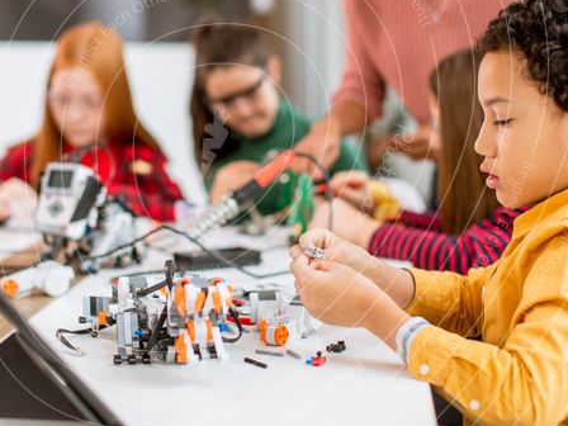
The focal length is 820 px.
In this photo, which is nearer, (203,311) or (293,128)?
(203,311)

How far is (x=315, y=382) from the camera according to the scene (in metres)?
0.77

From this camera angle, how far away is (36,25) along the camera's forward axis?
313 cm

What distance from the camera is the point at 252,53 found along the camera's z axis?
1743 mm

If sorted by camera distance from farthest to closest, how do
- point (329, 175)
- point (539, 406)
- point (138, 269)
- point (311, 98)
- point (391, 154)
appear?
point (311, 98) → point (391, 154) → point (329, 175) → point (138, 269) → point (539, 406)

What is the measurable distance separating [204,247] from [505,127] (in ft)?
1.66

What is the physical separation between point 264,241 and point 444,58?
0.40 metres

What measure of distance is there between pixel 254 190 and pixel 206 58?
1.86 ft

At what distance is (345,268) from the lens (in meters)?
0.81

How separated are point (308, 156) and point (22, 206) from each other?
540mm

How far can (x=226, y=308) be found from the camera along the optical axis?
2.65ft

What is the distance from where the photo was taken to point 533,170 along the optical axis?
770 mm

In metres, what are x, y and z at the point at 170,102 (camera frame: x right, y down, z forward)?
(-0.43, -0.42, 3.07)

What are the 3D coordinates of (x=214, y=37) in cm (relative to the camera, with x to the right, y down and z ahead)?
(-15, -39, 179)

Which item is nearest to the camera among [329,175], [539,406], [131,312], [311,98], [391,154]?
[539,406]

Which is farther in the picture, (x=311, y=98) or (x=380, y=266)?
(x=311, y=98)

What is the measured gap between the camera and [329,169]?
5.10 feet

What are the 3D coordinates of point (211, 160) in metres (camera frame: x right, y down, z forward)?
(-0.15, -0.11, 1.69)

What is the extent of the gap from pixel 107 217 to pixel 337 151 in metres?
0.55

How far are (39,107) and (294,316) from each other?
200 cm

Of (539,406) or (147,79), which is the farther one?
(147,79)

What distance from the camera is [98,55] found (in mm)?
1749

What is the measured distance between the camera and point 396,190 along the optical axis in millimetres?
1910
